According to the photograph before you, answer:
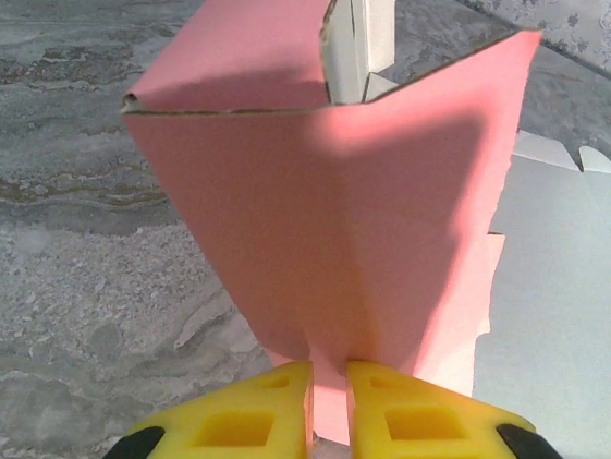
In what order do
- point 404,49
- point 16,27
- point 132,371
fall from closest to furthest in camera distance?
point 132,371, point 16,27, point 404,49

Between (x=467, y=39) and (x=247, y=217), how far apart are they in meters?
0.419

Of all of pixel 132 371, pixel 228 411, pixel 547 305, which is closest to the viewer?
pixel 228 411

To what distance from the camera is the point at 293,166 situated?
0.054m

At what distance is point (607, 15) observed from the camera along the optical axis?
453 millimetres

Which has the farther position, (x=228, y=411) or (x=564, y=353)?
(x=564, y=353)

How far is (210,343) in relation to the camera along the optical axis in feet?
0.525

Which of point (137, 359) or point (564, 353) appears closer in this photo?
point (137, 359)

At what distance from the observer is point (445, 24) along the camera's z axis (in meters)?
0.418

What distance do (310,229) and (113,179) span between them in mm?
169

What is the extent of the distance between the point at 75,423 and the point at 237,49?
0.434 ft

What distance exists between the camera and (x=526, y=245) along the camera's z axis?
0.229 metres

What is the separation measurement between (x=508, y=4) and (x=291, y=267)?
58.2 centimetres

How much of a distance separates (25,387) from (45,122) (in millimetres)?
137

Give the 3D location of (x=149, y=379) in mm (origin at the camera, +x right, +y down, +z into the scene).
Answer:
(-53, 51, 148)

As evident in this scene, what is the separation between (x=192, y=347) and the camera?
0.518 feet

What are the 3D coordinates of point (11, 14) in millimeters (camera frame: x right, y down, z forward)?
(-187, -136, 274)

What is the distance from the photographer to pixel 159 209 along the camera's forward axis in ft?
0.643

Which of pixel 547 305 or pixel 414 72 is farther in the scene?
pixel 414 72

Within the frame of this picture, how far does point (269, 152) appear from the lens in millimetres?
54

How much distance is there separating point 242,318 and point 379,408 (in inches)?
4.24

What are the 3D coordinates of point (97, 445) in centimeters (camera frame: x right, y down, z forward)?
(-6.3, 6.6, 13.3)

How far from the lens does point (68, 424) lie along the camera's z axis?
135 mm
